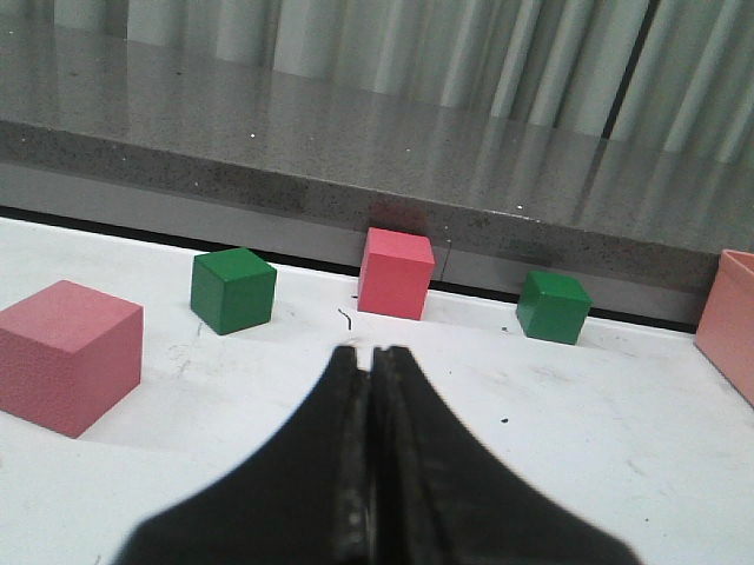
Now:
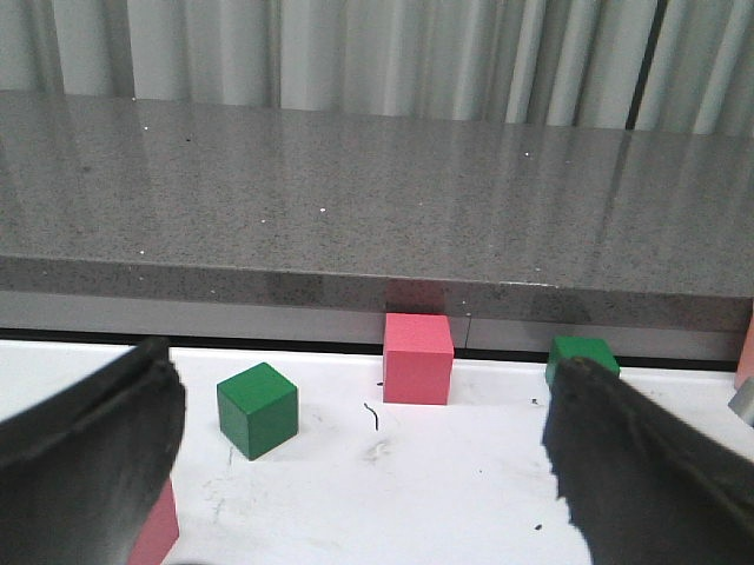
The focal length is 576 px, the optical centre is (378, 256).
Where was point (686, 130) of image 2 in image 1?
[657, 146]
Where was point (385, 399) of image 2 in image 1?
[360, 308]
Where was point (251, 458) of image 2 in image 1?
[221, 333]
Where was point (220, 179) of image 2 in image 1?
[210, 103]
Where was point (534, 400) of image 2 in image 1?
[504, 328]
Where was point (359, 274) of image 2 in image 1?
[347, 185]
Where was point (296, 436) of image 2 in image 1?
[268, 323]
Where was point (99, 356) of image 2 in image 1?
[67, 236]
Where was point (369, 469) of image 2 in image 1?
hidden
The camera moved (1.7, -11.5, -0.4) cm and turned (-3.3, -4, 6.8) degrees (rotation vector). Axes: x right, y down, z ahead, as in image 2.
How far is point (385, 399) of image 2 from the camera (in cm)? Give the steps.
Match in image 1: (360, 308)
Lens distortion: small
With the camera's turn undone = (360, 308) rotated by (3.3, 4, -6.8) degrees = (404, 274)
Disparity in y = 274 - 399 = -125 px
Pixels from centre = 274 - 256 = 18 px
Depth = (focal length * move down - pixels from centre * move ahead) / disparity = (576 * (-11.5) - 18 * (-0.4)) / (-125) = (-6624 - (-7.2)) / (-125) = -6616.8 / (-125) = 52.9 cm
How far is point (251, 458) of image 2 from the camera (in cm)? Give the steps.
Match in image 1: (221, 333)
Lens distortion: small
With the camera's turn undone = (221, 333) rotated by (3.3, 4, -6.8) degrees = (272, 314)
Disparity in y = 314 - 458 = -144 px
Pixels from centre = 314 - 256 = 58 px
Depth = (focal length * move down - pixels from centre * move ahead) / disparity = (576 * (-11.5) - 58 * (-0.4)) / (-144) = (-6624 - (-23.2)) / (-144) = -6600.8 / (-144) = 45.8 cm
